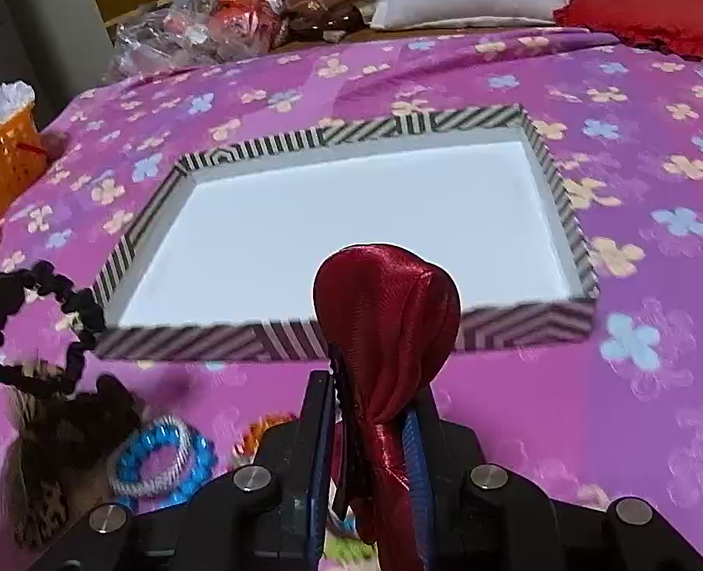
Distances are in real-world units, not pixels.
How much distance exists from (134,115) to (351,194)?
0.564 m

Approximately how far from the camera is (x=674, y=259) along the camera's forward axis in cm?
26.1

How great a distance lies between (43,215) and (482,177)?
0.523 meters

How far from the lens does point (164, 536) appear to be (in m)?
0.064

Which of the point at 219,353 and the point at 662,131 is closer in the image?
the point at 219,353

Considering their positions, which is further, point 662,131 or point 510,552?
point 662,131

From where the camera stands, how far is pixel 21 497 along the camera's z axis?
0.208 meters

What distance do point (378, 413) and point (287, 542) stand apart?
0.043 meters

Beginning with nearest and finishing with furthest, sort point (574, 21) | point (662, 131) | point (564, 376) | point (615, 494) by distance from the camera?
point (615, 494) → point (564, 376) → point (662, 131) → point (574, 21)

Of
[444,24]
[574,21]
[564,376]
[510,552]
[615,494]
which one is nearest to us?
[510,552]

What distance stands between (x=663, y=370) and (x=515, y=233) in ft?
0.459

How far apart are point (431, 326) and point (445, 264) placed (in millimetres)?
209

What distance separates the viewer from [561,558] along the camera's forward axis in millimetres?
54

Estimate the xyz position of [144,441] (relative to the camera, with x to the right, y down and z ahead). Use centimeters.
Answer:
(-12.0, 9.1, 24.6)

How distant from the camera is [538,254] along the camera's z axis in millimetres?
291

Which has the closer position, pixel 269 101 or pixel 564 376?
pixel 564 376

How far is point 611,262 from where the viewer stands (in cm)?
27.4

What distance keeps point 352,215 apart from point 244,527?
12.29 inches

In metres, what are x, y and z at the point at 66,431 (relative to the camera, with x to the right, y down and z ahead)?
(-0.183, 0.096, 0.256)

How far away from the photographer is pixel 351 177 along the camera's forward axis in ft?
1.323

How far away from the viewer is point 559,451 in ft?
0.656

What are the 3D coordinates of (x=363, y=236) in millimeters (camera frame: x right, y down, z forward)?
(9, -36, 344)

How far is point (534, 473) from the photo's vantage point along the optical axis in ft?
0.641
